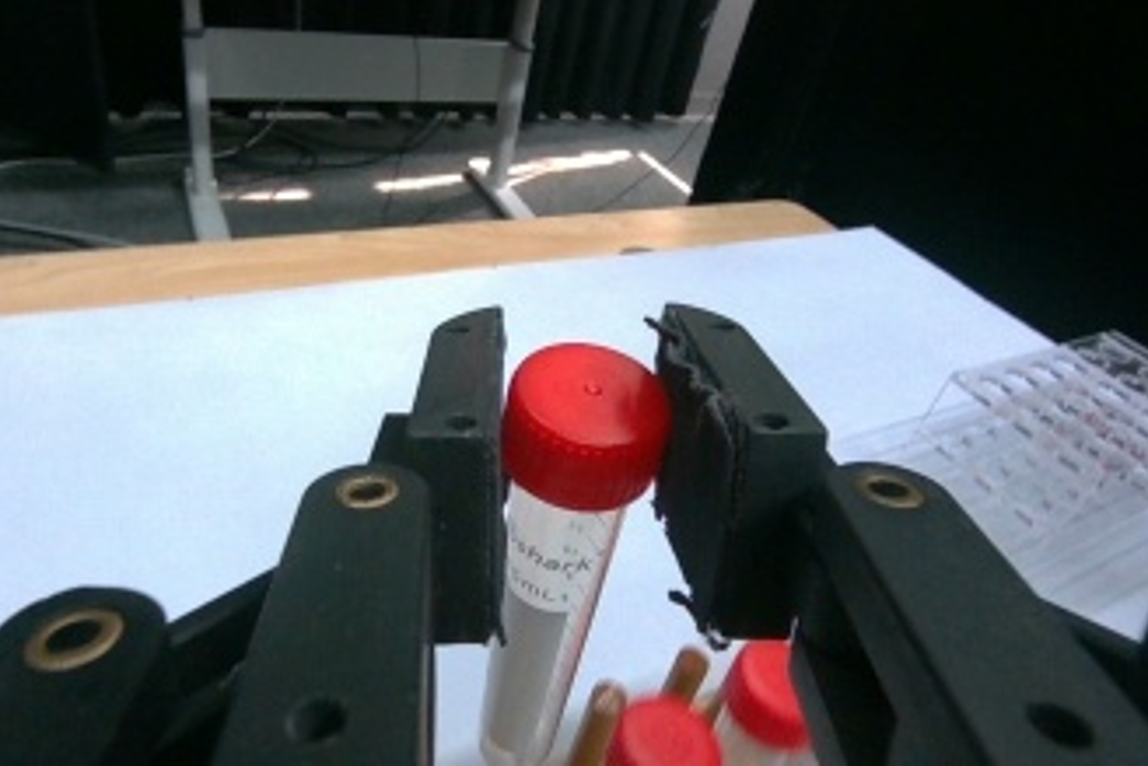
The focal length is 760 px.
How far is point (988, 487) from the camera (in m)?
0.43
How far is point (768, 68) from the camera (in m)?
1.52
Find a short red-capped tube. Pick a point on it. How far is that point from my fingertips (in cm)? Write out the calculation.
Where the fingertips would meet: at (581, 392), depth ≈ 11.2 cm
Short red-capped tube: at (663, 732), depth ≈ 14.3 cm
Ahead = object depth - fingertip depth = 14.3 - 11.2 = 3.1 cm
Right of the fingertips ≈ 1.9 cm
Down from the fingertips ≈ 6.7 cm
Total distance = sqrt(ahead^2 + right^2 + down^2) = sqrt(3.1^2 + 1.9^2 + 6.7^2) = 7.6 cm
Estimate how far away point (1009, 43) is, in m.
1.12
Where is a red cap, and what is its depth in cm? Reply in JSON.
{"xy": [586, 424], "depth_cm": 8.8}
